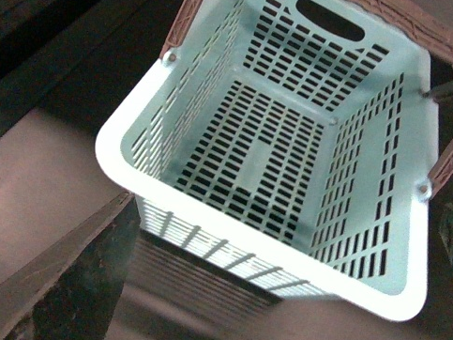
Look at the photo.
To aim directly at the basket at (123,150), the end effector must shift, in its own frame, down.
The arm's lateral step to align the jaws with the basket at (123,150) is 110 mm to the left.
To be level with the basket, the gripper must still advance 165 mm.
